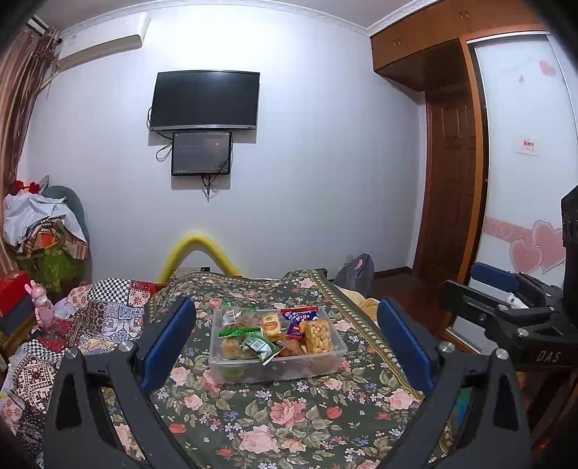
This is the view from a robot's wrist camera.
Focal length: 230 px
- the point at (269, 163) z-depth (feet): 5.1
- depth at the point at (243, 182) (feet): 5.0
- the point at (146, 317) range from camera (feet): 2.2
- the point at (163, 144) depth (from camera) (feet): 4.2
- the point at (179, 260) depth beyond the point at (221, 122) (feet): 0.6
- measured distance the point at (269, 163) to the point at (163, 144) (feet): 2.5
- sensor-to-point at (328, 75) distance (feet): 4.9
